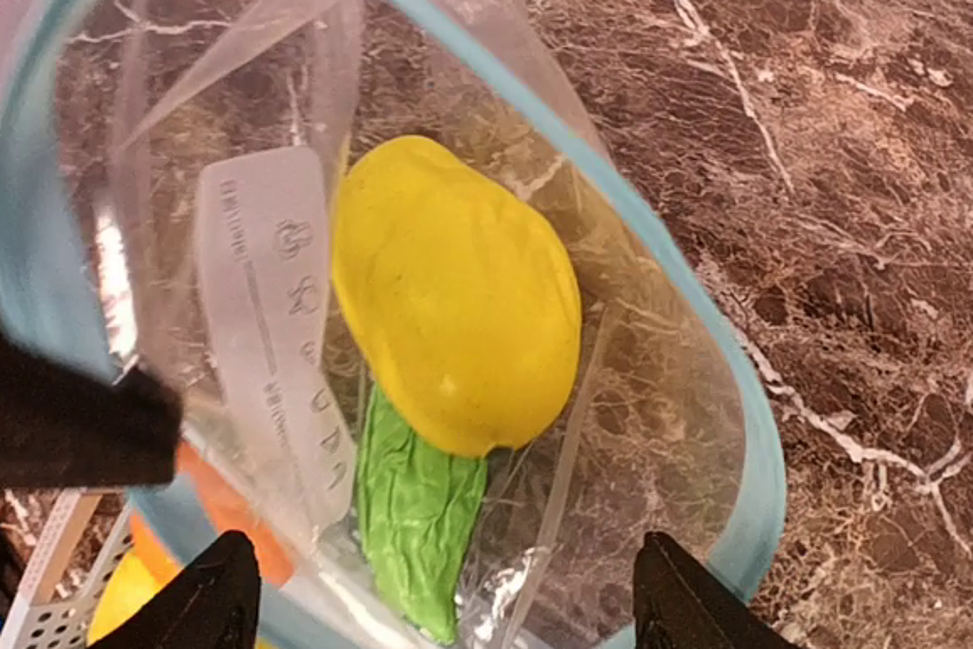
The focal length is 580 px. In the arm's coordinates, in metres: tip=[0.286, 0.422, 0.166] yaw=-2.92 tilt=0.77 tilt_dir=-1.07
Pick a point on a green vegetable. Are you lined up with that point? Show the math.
Green vegetable: at (417, 493)
Going straight down, the gripper lands at: (540, 492)
Gap right in the picture: about -0.027 m
Gap up in the picture: about 0.007 m
Picture right, in the arm's axes = (cos(yaw), sin(yaw)) = (cos(-2.92), sin(-2.92)) = (-0.976, -0.220)
Picture up, in the arm's axes = (-sin(yaw), cos(yaw)) = (0.220, -0.976)
Move = gap right * picture right + gap up * picture up = -0.027 * (-0.976, -0.220) + 0.007 * (0.220, -0.976) = (0.028, -0.001) m
Target = tip + move = (0.286, 0.422) + (0.028, -0.001) = (0.314, 0.421) m
Length of the move = sqrt(0.028^2 + (-0.001)^2) = 0.028 m
Lined up (within 0.02 m)? 0.028 >= 0.02, so no
